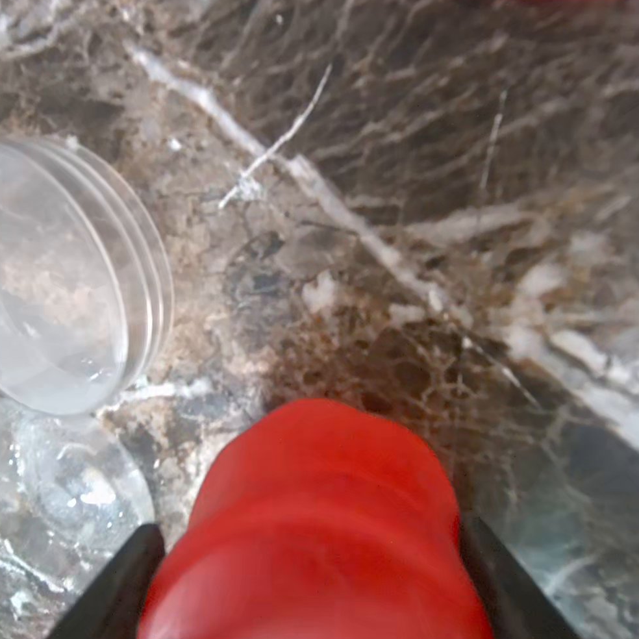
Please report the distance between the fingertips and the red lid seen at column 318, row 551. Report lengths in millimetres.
roughly 33 millimetres
